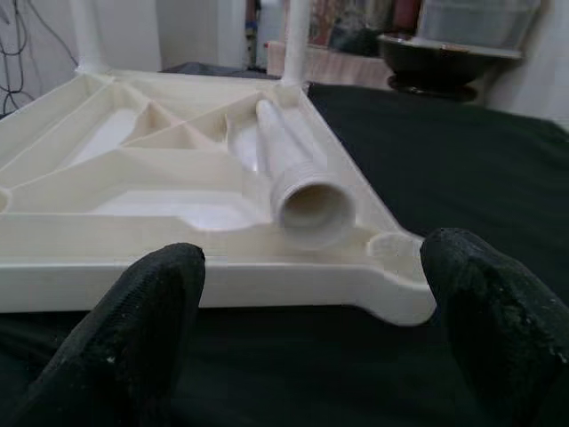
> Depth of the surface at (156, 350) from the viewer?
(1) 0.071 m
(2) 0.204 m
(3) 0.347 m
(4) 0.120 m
(1) 0.071 m
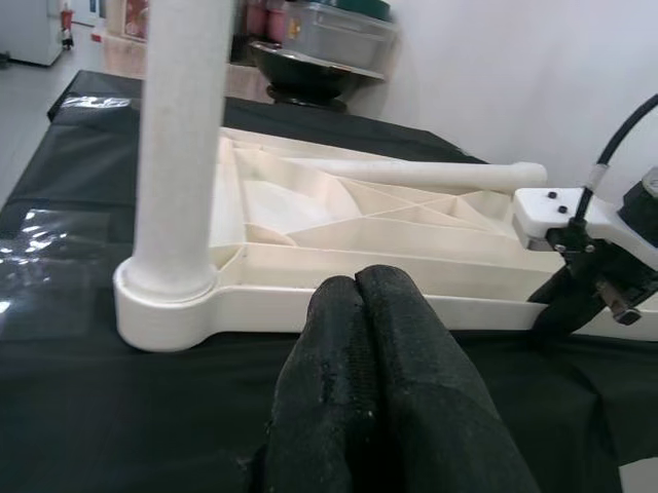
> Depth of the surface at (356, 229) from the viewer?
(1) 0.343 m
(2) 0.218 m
(1) 0.343 m
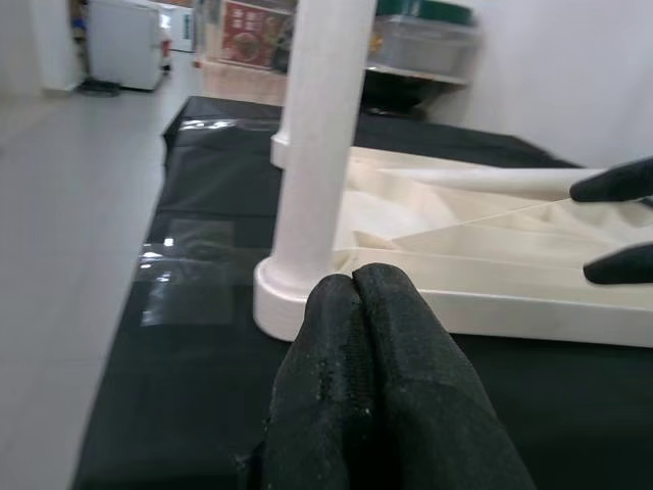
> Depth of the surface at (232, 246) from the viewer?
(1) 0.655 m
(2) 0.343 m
(2) 0.343 m
